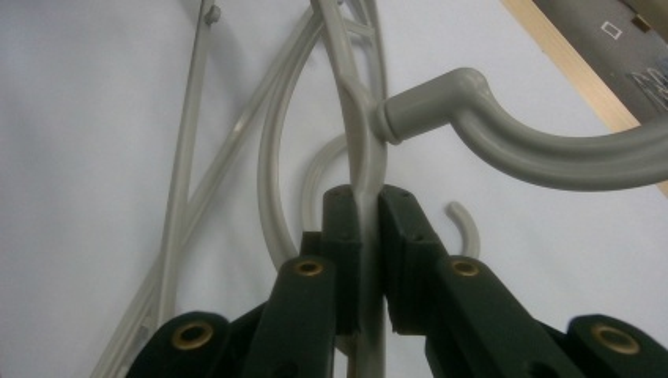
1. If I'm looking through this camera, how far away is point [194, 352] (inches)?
2.0 inches
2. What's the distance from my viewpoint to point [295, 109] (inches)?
10.2 inches
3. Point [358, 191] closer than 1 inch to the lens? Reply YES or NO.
NO
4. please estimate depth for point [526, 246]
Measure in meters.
0.263 meters
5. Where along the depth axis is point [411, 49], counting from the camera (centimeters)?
31.9 centimeters
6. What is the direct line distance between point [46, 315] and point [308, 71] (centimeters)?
22.6 centimeters
